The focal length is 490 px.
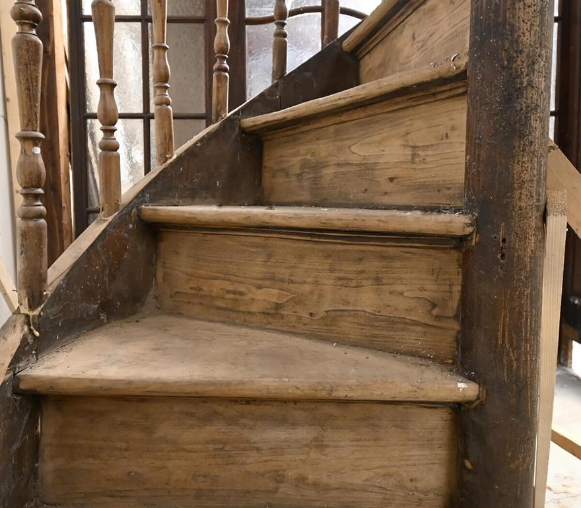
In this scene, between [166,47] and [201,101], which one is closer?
[166,47]

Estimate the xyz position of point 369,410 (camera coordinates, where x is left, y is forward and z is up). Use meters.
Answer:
(-0.12, 0.77, -0.25)

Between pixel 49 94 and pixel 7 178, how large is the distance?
1.82ft

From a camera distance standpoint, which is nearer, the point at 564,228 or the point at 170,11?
the point at 564,228

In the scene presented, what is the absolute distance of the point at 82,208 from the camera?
8.25 feet

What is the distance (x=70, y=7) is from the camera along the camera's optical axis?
2412 mm

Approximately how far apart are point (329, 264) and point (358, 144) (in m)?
0.30

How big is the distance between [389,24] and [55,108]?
1.82m

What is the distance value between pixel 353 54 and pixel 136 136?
1437 mm

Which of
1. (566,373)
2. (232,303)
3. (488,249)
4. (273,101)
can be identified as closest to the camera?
(488,249)

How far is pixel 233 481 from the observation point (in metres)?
0.78

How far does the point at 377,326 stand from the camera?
0.83 m

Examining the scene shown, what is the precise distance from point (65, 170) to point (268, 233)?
1.91 m

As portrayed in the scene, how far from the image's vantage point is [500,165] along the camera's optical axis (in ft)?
2.36

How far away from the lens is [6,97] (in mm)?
2018

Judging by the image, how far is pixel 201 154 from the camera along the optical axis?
121 cm

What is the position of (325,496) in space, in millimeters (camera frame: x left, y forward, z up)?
(-55, 772, -380)

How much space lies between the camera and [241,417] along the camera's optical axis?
2.57 feet

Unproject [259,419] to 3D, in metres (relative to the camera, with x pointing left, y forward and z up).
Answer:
(0.05, 0.78, -0.26)

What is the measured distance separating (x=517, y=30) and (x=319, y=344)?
58cm

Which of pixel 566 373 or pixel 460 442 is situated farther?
pixel 566 373

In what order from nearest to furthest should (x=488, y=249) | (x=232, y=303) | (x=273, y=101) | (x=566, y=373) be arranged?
(x=488, y=249)
(x=232, y=303)
(x=273, y=101)
(x=566, y=373)

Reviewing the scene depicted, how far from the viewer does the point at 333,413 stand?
2.54 ft
